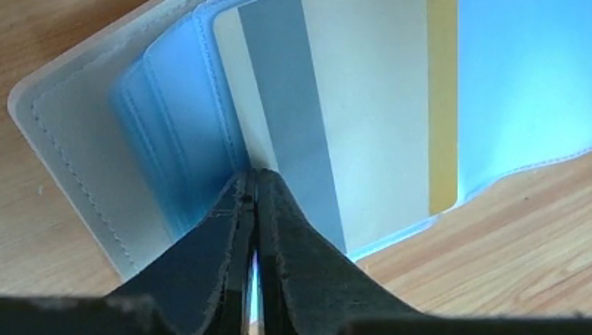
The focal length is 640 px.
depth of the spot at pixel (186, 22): 117 millimeters
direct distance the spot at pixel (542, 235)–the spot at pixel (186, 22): 177 millimeters
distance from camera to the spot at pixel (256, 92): 132 millimeters
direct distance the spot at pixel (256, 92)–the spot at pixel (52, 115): 41 millimeters
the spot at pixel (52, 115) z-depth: 116 millimeters
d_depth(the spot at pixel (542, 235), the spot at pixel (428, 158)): 76 millimeters
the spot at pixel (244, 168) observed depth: 144 millimeters
